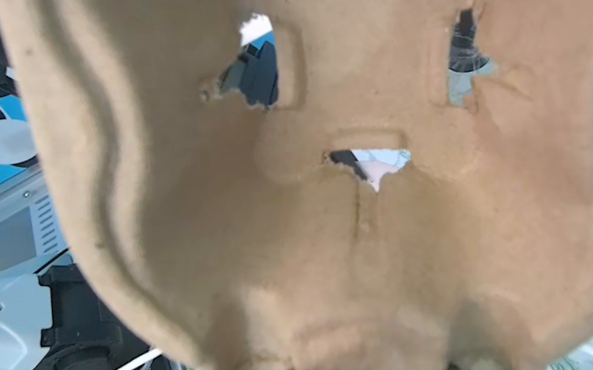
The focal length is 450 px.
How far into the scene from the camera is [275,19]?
9.8cm

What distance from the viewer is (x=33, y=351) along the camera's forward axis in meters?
0.396

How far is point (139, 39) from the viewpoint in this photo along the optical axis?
76 millimetres

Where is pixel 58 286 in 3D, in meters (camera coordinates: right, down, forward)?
(-0.196, 0.077, 0.426)

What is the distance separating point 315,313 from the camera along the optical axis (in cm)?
9.6

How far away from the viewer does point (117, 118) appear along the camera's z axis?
0.248ft

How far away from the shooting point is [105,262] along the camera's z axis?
0.081 m

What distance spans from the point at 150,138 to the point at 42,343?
37.9 cm

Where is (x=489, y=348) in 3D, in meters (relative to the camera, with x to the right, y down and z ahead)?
(0.038, 0.030, 0.088)

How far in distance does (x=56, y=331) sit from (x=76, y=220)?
0.374 meters

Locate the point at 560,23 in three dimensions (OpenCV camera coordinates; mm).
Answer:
(45, -26, 69)

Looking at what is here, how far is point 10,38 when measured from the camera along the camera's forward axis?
68 mm

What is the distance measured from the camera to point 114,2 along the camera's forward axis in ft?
0.233

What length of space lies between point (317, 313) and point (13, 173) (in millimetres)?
737

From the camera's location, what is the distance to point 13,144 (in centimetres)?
67.7
